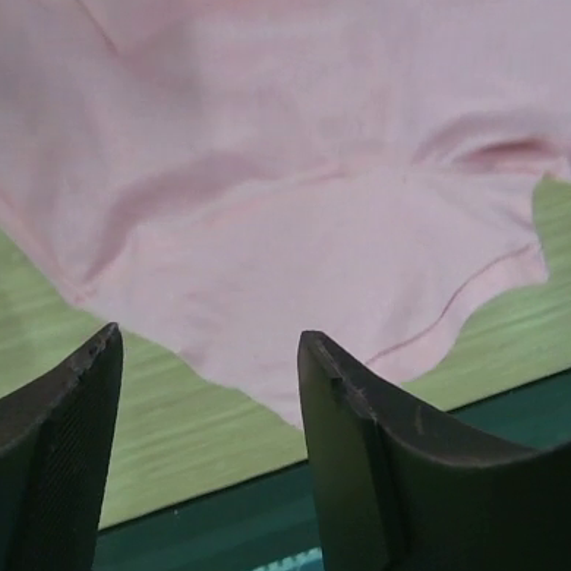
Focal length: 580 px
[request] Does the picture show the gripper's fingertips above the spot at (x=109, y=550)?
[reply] yes
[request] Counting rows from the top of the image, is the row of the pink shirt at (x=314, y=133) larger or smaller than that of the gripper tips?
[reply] smaller
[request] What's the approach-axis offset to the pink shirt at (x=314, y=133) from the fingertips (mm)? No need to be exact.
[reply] 106 mm
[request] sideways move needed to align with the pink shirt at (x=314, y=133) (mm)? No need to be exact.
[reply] 39 mm to the right
